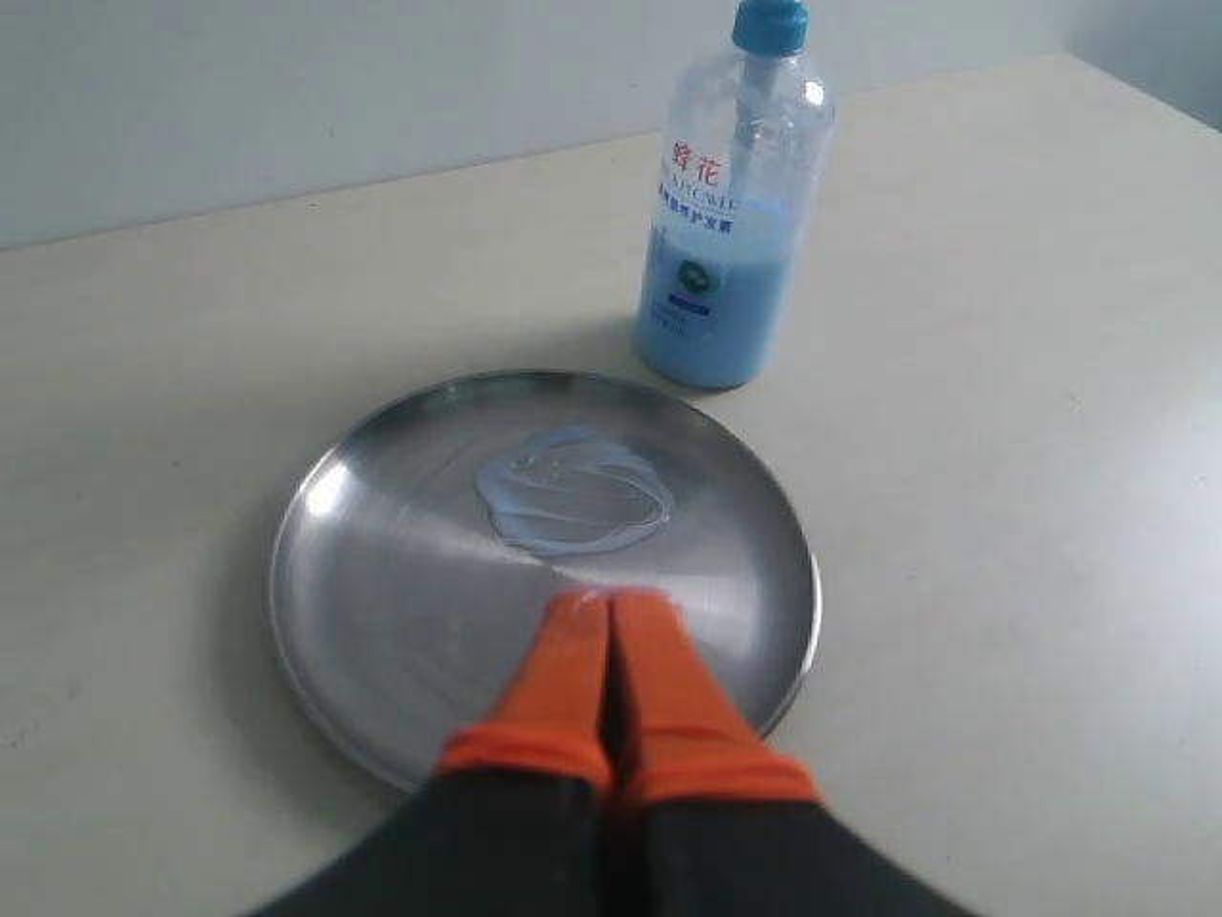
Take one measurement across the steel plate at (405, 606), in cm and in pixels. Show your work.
Actual span: about 25.5 cm
Edges: (272, 608), (798, 525)
Span in pixels = sqrt((798 - 272)^2 + (608 - 525)^2) = 533 px
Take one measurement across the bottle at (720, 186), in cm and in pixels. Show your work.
Actual span: about 7.9 cm
Edges: (661, 172), (808, 208)
Span in pixels = sqrt((808 - 661)^2 + (208 - 172)^2) = 151 px
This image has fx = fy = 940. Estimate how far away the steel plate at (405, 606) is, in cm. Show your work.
Distance = focal length * actual span / span in pixels = 940 * 25.5 / 533 = 45.0 cm
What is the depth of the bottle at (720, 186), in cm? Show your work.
Distance = focal length * actual span / span in pixels = 940 * 7.9 / 151 = 49.2 cm
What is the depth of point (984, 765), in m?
0.41
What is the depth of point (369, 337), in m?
0.57
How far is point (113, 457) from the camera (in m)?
0.49
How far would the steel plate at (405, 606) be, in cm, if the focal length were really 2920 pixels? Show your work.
Distance = focal length * actual span / span in pixels = 2920 * 25.5 / 533 = 139.7 cm
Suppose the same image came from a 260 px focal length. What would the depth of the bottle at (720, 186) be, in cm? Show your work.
Distance = focal length * actual span / span in pixels = 260 * 7.9 / 151 = 13.6 cm
